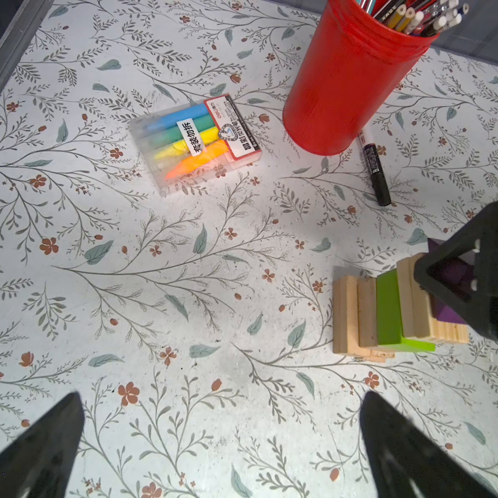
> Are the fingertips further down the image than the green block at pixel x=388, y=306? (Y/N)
Y
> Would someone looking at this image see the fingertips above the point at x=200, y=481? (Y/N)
Y
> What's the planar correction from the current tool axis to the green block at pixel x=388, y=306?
right: 147 mm; down: 62 mm
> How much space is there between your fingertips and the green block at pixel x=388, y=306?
207 mm
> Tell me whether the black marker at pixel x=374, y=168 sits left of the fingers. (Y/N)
N
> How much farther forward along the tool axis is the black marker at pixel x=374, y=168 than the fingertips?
312 mm
